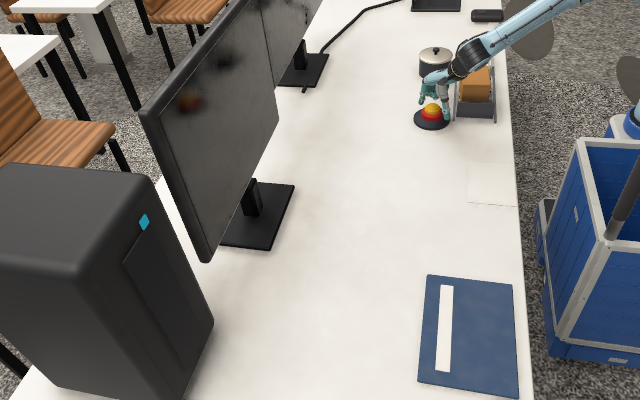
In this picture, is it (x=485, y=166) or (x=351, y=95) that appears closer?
(x=485, y=166)

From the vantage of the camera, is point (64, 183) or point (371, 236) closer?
point (64, 183)

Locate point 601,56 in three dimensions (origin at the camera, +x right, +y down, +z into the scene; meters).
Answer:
(1.898, -0.968, 3.253)

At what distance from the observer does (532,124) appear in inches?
109.99

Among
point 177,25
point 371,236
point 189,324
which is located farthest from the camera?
point 177,25

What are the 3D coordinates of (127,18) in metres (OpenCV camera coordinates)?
(-1.801, -1.698, 4.512)

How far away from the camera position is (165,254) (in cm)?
87.4

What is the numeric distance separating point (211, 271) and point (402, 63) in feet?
3.875

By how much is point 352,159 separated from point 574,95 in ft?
6.878

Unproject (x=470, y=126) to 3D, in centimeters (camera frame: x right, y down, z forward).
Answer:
(50.2, -24.5, 160.9)

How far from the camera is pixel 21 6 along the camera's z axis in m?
2.874

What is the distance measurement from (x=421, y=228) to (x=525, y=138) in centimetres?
170.9

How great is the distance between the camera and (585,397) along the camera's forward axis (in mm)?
1673

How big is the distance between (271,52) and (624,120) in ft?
4.133

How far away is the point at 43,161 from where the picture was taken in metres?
2.109

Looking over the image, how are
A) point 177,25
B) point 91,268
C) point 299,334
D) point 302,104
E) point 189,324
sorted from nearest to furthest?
point 91,268
point 189,324
point 299,334
point 302,104
point 177,25

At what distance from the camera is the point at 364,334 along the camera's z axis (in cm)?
109.3

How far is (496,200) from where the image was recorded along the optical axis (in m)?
1.350

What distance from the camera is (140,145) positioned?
301.3 cm

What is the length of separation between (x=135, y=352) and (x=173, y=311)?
0.108 m

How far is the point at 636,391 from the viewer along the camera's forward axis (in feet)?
5.483

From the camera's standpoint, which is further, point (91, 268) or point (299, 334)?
point (299, 334)

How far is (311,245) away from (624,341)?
110.2 centimetres
